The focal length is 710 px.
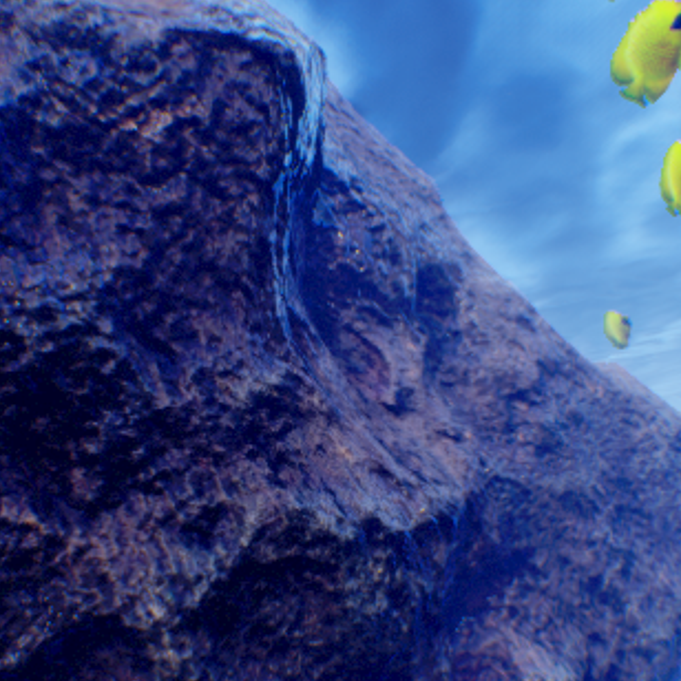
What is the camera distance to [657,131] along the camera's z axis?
13.6 metres

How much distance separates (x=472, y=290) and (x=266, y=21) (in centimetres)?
286

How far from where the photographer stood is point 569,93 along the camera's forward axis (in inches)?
477

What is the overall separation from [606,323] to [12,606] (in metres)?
6.45

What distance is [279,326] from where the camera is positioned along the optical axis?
13.2ft

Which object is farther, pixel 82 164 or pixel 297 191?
pixel 297 191

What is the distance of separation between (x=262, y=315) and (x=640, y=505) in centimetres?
427

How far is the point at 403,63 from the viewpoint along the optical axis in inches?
421

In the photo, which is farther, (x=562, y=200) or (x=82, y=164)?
(x=562, y=200)

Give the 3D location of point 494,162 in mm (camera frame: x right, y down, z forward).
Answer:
(2721, -3082, 13507)

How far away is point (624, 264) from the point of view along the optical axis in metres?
19.2

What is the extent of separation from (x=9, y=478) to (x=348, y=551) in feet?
5.27

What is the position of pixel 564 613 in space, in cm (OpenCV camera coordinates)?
(174, 215, 536)

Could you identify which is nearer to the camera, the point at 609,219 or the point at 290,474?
the point at 290,474

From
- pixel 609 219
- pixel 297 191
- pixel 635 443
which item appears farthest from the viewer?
pixel 609 219

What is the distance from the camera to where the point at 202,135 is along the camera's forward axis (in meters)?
3.64

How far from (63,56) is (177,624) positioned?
261 centimetres

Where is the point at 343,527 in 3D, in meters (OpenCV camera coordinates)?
(0.01, 0.94, 3.44)

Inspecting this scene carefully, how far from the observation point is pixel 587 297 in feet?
68.8

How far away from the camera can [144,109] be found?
3.54 meters

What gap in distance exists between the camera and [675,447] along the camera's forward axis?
22.2 ft

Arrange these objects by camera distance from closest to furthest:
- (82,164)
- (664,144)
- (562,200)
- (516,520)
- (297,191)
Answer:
1. (82,164)
2. (297,191)
3. (516,520)
4. (664,144)
5. (562,200)

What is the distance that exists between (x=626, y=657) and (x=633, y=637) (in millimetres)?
181
